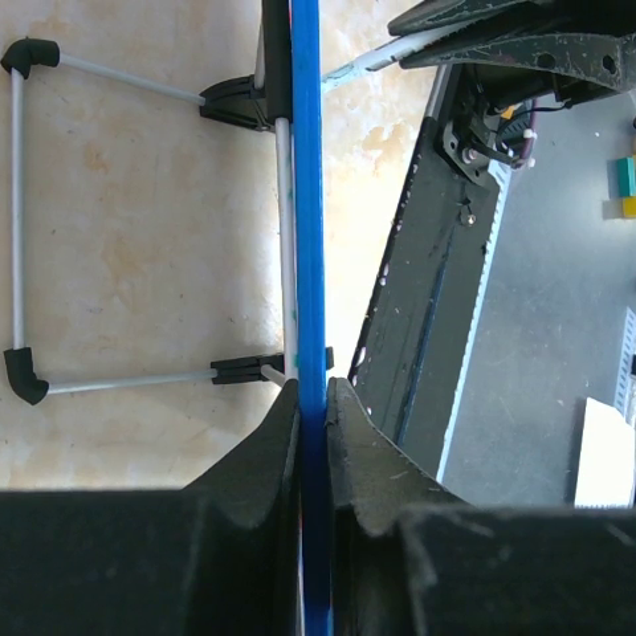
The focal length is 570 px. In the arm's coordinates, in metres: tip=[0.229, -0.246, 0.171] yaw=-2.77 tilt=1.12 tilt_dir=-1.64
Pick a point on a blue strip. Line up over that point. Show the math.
Blue strip: pixel (309, 85)
Going straight down, the gripper lands at: (88, 378)
Gap right in the image ≈ -0.028 m, ignoring height (the point only appears right of the landing spot because of the viewpoint)
Gap up in the image ≈ 0.063 m
Image right, in the arm's axes = (cos(yaw), sin(yaw)) = (cos(-2.77), sin(-2.77)) = (-0.932, -0.363)
Image up, in the arm's axes = (-sin(yaw), cos(yaw)) = (0.363, -0.932)
Move = gap right · image right + gap up · image up = -0.028 · (-0.932, -0.363) + 0.063 · (0.363, -0.932) = (0.049, -0.049) m
New position = tip + move = (0.229, -0.246) + (0.049, -0.049) = (0.278, -0.295) m
Length of the move = √(0.049² + (-0.049)²) = 0.069 m
Already lined up (within 0.02 m)? 0.069 ≥ 0.02, so no
